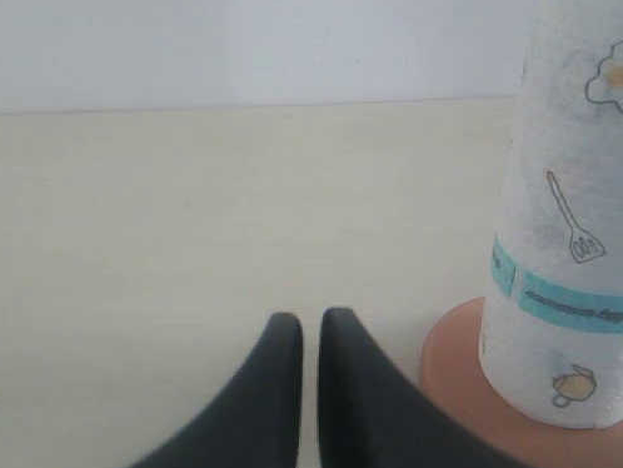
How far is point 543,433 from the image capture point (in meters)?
0.300

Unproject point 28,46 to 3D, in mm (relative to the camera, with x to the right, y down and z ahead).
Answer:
(-283, -187, 617)

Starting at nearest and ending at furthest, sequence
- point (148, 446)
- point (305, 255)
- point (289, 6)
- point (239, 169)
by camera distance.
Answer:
point (148, 446)
point (305, 255)
point (239, 169)
point (289, 6)

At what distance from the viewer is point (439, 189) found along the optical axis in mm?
522

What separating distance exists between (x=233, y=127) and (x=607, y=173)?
467mm

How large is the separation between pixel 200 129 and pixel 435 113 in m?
0.247

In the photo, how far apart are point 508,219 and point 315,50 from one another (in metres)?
0.430

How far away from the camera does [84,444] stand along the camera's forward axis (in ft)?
1.051

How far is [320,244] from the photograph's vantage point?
459 millimetres

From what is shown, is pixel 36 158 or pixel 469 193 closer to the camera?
pixel 469 193

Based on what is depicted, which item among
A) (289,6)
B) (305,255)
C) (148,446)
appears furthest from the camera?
(289,6)

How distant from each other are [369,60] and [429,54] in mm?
63

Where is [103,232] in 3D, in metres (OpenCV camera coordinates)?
(-0.161, -0.002, 0.477)

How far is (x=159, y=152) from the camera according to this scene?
585mm

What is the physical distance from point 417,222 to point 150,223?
8.26 inches

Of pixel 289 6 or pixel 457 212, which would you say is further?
pixel 289 6

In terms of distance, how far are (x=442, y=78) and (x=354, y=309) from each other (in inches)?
13.87

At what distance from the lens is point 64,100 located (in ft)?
2.139

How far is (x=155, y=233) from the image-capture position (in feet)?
1.557

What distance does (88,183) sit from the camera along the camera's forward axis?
21.20 inches

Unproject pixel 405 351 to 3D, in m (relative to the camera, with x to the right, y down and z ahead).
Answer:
(0.056, 0.070, 0.370)

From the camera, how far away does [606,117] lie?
197 millimetres

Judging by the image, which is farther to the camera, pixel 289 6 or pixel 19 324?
pixel 289 6
